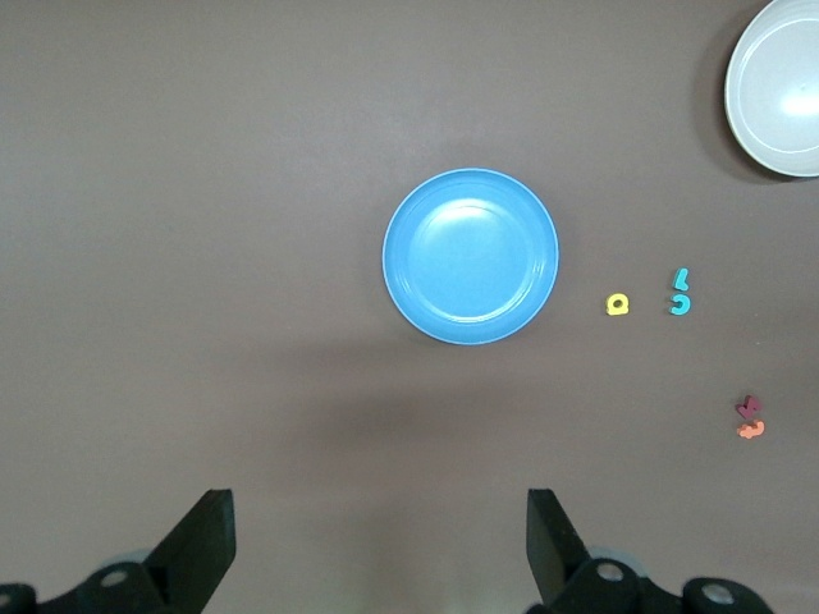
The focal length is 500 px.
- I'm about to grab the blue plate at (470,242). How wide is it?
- About 19.7 centimeters.
